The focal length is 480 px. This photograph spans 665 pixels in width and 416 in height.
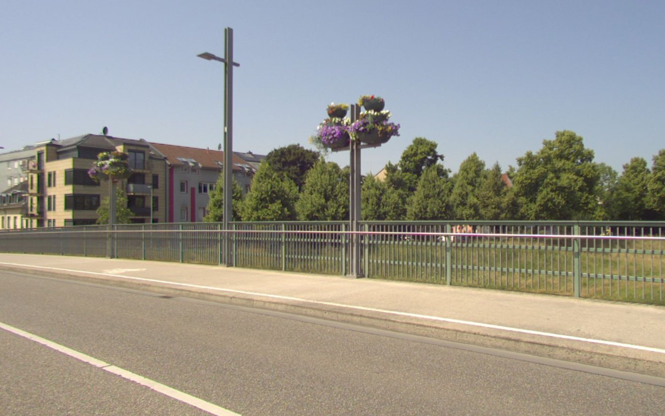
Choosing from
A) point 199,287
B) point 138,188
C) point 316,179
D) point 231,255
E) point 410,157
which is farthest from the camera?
point 410,157

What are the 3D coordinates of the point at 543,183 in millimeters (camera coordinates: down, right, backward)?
(-3428, 29795, -66419)

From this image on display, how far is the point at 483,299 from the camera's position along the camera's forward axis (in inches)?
1750

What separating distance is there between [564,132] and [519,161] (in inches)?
500

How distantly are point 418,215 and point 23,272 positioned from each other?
4451 cm

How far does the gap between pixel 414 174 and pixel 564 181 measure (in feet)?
68.5

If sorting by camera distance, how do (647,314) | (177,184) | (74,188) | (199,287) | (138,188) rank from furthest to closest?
(177,184) → (138,188) → (74,188) → (647,314) → (199,287)

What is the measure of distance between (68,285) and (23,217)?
54.5 metres

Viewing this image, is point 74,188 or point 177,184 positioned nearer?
point 74,188

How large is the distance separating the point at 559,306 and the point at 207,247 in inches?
1152

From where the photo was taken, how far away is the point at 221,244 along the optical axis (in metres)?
14.8

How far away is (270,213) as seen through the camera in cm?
4406

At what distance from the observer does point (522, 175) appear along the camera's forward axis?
217 feet

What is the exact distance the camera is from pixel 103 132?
6209 centimetres

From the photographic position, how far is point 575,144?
70.9 meters

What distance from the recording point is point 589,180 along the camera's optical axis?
233ft

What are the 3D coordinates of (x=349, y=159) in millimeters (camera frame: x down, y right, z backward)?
(-1105, 415, -11410)

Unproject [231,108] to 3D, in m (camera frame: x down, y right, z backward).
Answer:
(-2.91, -3.00, -14.70)

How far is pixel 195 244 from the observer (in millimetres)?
15720

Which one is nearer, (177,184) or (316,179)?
(316,179)

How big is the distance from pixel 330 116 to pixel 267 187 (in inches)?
1347

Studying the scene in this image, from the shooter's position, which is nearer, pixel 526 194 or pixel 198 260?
pixel 198 260

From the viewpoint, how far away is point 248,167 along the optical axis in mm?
73653
